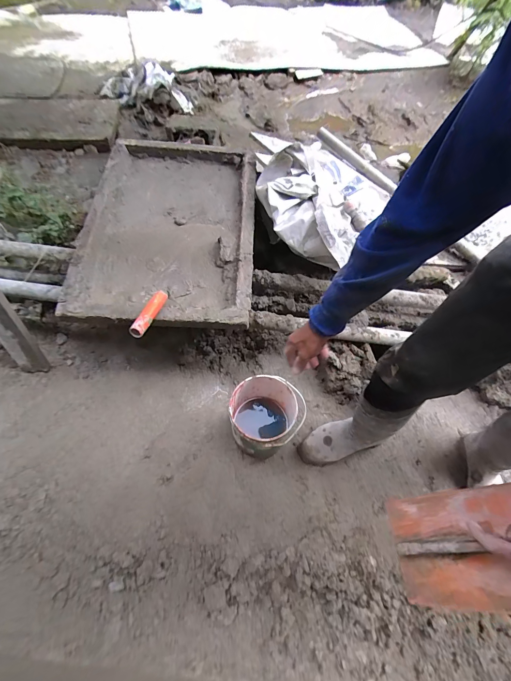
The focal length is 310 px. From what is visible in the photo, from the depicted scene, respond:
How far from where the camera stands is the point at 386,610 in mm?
779

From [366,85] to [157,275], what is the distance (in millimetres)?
2303

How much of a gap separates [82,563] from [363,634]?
728mm

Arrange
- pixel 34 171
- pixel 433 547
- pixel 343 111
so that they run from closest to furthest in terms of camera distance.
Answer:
pixel 433 547 < pixel 34 171 < pixel 343 111

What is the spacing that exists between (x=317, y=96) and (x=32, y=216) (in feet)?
6.318

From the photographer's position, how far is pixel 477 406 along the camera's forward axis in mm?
1016

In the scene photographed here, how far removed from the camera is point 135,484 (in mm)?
840

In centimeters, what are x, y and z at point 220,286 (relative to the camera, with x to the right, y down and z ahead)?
(-10.2, -15.8, 89.8)

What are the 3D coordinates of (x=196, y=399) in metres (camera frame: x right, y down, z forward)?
(-0.187, 0.189, 0.985)

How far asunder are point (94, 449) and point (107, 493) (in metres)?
0.136

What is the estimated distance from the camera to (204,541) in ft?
2.663

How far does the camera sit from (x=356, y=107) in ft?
6.592

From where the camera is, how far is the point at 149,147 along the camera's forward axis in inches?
42.67

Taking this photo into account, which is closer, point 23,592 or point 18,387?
point 23,592

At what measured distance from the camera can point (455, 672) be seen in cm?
74.2

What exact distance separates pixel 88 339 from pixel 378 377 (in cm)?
91.3

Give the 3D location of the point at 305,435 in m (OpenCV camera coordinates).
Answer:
(0.153, 0.288, 0.941)

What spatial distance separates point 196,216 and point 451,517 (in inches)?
39.52

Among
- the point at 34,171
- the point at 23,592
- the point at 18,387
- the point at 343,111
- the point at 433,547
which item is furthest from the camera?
the point at 343,111

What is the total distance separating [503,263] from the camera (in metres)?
0.427

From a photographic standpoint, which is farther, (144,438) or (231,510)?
(144,438)

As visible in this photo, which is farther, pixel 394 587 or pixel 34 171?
pixel 34 171

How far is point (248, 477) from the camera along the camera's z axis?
2.854 ft
